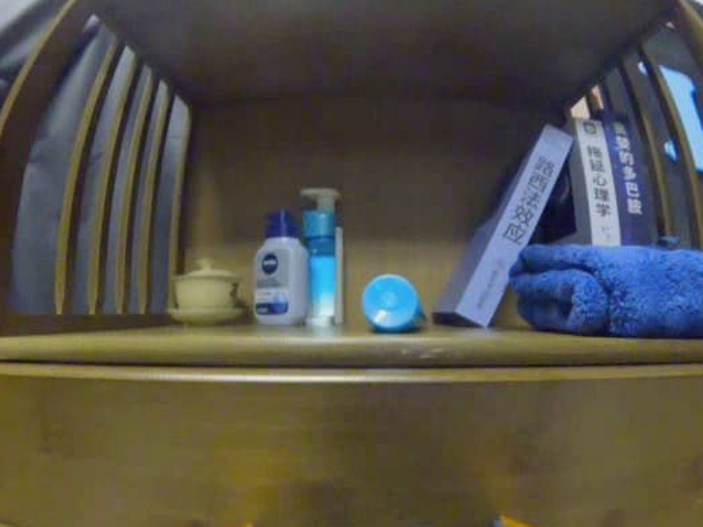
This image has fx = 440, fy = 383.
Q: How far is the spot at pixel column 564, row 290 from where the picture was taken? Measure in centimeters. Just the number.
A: 23.0
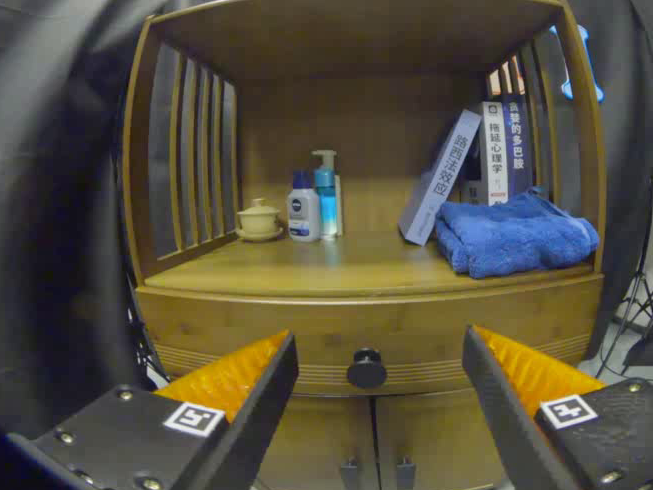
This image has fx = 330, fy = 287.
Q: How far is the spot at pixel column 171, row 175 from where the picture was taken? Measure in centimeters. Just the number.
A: 41.4
